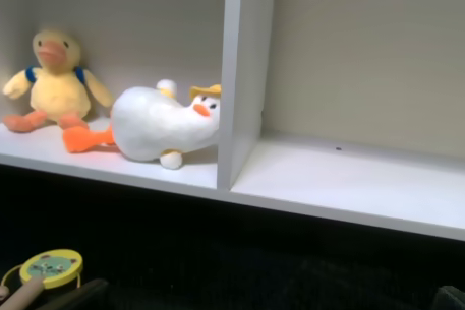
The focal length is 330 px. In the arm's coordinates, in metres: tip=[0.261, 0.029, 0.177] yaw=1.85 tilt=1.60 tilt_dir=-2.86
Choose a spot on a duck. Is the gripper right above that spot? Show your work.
Duck: at (51, 82)
Where the gripper would land: below the picture
Offset right in the picture ≈ -0.272 m
Offset up in the picture ≈ 0.331 m
Picture right, in the arm's axes = (cos(yaw), sin(yaw)) = (cos(1.85), sin(1.85)) = (-0.276, 0.961)
Picture up, in the arm's axes = (-sin(yaw), cos(yaw)) = (-0.961, -0.276)
Move = offset right · picture right + offset up · picture up = -0.272 · (-0.276, 0.961) + 0.331 · (-0.961, -0.276) = (-0.243, -0.353) m
Goal = tip + move = (0.261, 0.029) + (-0.243, -0.353) = (0.018, -0.324) m
Distance to move = √((-0.243)² + (-0.353)²) = 0.429 m
Lined up (within 0.02 m)? 0.429 ≥ 0.02, so no
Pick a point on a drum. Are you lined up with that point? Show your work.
Drum: at (46, 269)
Where the gripper would land: below the picture
Offset right in the picture ≈ -0.198 m
Offset up in the picture ≈ 0.157 m
Picture right, in the arm's axes = (cos(yaw), sin(yaw)) = (cos(1.85), sin(1.85)) = (-0.276, 0.961)
Picture up, in the arm's axes = (-sin(yaw), cos(yaw)) = (-0.961, -0.276)
Move = offset right · picture right + offset up · picture up = -0.198 · (-0.276, 0.961) + 0.157 · (-0.961, -0.276) = (-0.096, -0.234) m
Goal = tip + move = (0.261, 0.029) + (-0.096, -0.234) = (0.165, -0.205) m
Distance to move = √((-0.096)² + (-0.234)²) = 0.253 m
Lined up (within 0.02 m)? 0.253 ≥ 0.02, so no
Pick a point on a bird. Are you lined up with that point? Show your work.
Bird: at (158, 121)
Where the gripper would land: below the picture
Offset right in the picture ≈ -0.116 m
Offset up in the picture ≈ 0.244 m
Picture right, in the arm's axes = (cos(yaw), sin(yaw)) = (cos(1.85), sin(1.85)) = (-0.276, 0.961)
Picture up, in the arm's axes = (-sin(yaw), cos(yaw)) = (-0.961, -0.276)
Move = offset right · picture right + offset up · picture up = -0.116 · (-0.276, 0.961) + 0.244 · (-0.961, -0.276) = (-0.202, -0.179) m
Goal = tip + move = (0.261, 0.029) + (-0.202, -0.179) = (0.059, -0.150) m
Distance to move = √((-0.202)² + (-0.179)²) = 0.270 m
Lined up (within 0.02 m)? 0.270 ≥ 0.02, so no
